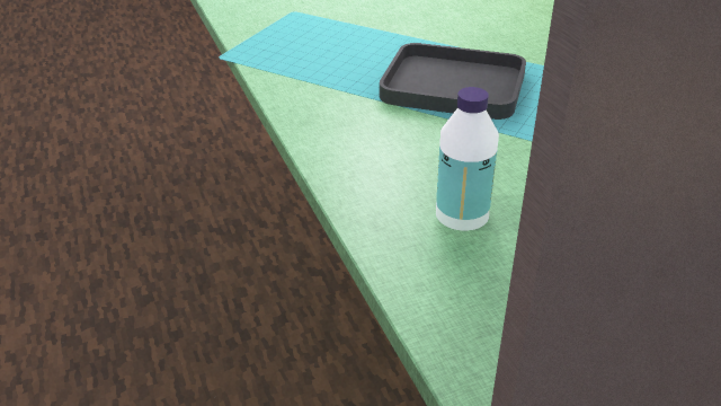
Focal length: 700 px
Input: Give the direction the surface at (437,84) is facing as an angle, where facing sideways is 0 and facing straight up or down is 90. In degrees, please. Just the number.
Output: 90
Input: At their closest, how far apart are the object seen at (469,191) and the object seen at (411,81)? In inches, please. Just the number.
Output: 7.2
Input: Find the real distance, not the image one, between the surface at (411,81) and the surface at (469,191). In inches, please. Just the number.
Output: 13.5
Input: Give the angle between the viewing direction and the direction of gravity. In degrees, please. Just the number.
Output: 53
